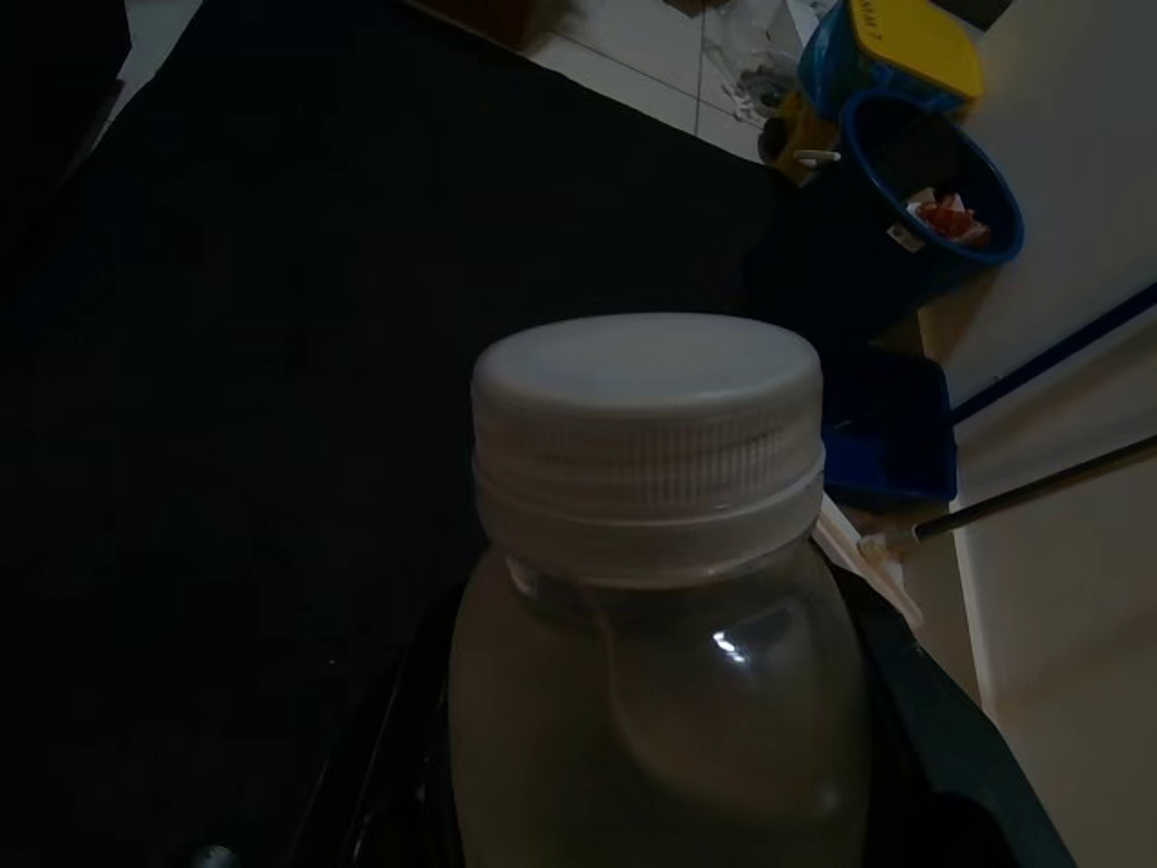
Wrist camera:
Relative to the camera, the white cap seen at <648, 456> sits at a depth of 6cm.
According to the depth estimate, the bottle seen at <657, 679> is 6cm from the camera.
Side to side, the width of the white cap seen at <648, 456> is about 3cm.
